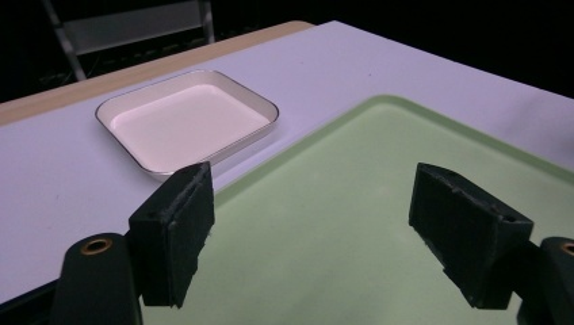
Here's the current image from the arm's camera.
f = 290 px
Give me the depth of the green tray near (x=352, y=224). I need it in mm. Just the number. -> 230
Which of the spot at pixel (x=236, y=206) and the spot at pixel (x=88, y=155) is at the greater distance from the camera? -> spot at pixel (x=88, y=155)
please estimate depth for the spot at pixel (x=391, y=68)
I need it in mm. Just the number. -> 447
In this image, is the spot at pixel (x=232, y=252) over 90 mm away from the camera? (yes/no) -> Yes
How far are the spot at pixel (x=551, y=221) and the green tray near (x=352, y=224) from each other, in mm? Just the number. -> 168
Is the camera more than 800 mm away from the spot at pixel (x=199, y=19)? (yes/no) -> Yes
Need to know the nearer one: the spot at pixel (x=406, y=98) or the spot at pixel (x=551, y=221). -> spot at pixel (x=551, y=221)
